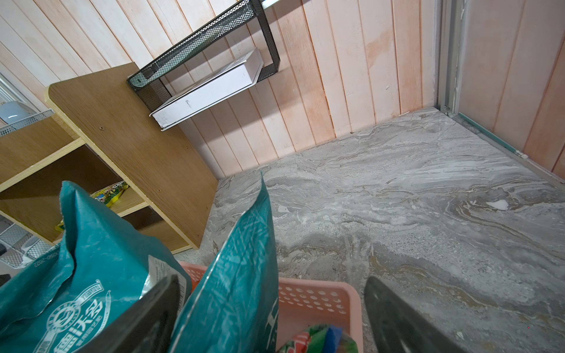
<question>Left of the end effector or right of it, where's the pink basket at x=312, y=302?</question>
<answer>right</answer>
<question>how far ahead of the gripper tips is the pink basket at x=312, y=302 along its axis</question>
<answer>10.5 centimetres</answer>
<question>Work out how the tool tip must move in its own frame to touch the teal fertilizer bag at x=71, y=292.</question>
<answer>left: 19.5 centimetres, down: 9.4 centimetres, forward: 6.0 centimetres</answer>
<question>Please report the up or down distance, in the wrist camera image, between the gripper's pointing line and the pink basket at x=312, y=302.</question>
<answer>down: 17.7 centimetres</answer>
